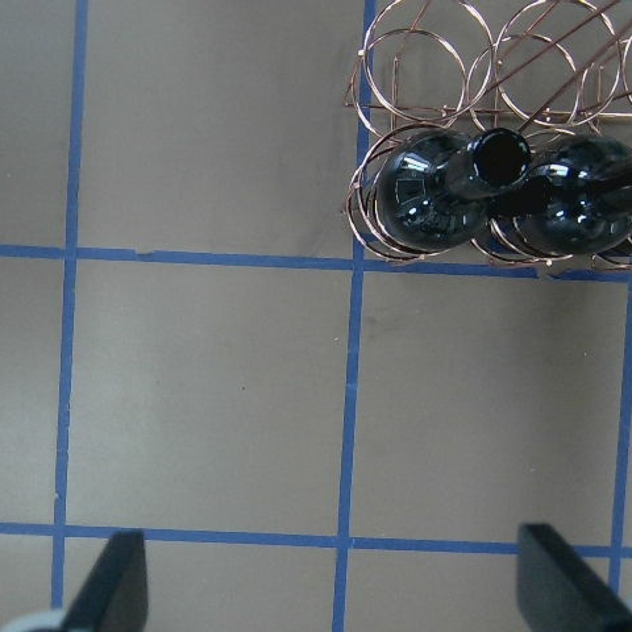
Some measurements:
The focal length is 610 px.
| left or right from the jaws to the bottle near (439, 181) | Right. |
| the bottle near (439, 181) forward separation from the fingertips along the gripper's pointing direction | 6.6 in. |
